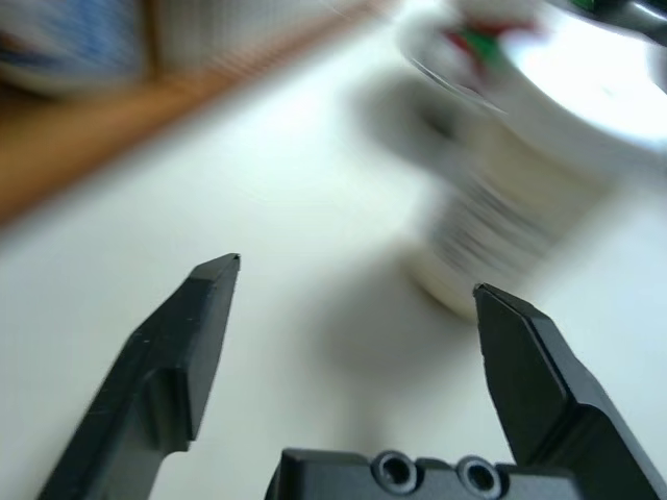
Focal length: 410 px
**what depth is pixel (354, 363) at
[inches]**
Approximately 6 inches.

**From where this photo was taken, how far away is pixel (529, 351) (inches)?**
Approximately 3 inches.

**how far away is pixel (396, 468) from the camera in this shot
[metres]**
Approximately 0.06 metres.

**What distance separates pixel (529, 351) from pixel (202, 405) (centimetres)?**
Approximately 7 centimetres.

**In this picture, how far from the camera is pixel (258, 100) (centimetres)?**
Approximately 27 centimetres.

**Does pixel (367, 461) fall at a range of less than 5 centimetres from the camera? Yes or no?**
No.

